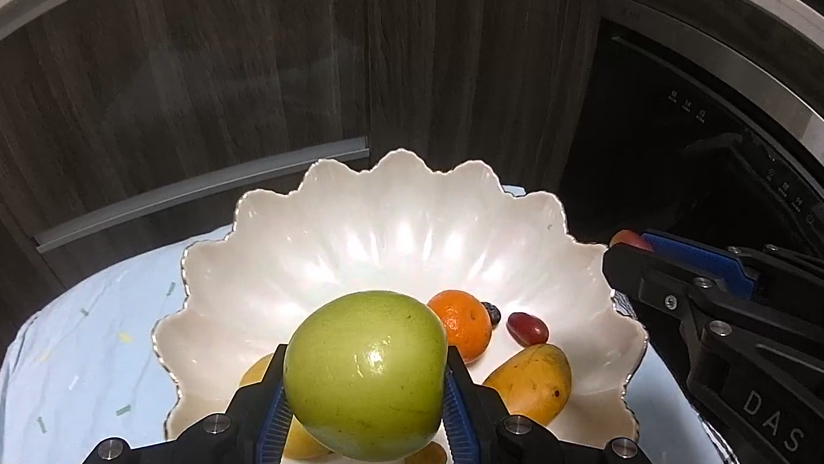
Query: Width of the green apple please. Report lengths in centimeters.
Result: 4.1 cm wide.
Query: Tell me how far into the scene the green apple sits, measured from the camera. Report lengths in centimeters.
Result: Depth: 8.3 cm.
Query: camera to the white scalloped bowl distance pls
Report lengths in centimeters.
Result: Approximately 29.7 cm.
